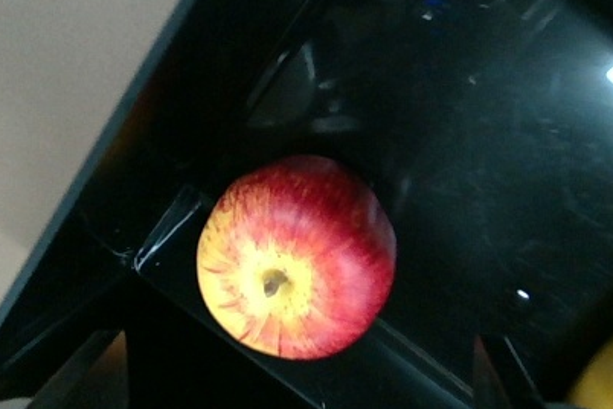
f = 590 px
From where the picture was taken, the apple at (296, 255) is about 19.8cm away.
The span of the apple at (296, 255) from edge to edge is 6.7cm.
